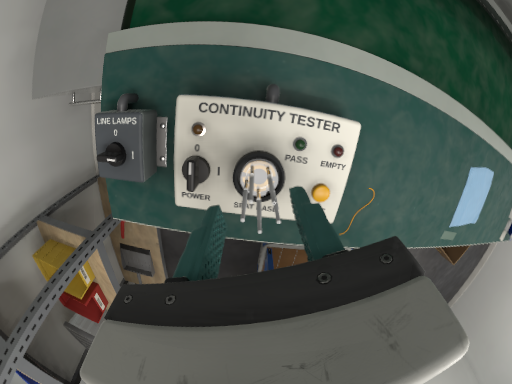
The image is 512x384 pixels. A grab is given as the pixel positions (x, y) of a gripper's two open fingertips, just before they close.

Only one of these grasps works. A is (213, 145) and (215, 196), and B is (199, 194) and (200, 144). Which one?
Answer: B

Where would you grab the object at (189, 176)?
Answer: [[182, 169], [218, 171]]

